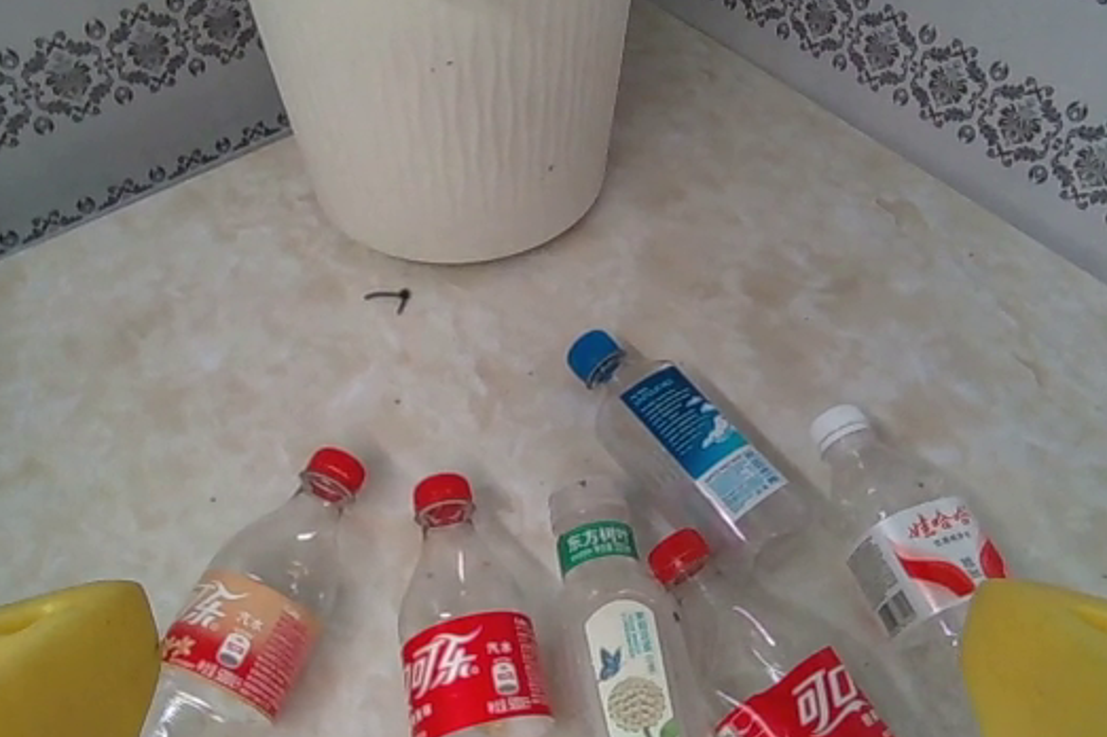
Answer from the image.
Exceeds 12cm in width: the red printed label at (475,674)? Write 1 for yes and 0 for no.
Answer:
0
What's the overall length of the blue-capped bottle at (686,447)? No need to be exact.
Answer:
I'd say 16cm.
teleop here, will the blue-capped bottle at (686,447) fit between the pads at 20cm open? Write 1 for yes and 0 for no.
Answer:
1
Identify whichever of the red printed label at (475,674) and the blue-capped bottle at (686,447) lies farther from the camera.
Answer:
Looks like the blue-capped bottle.
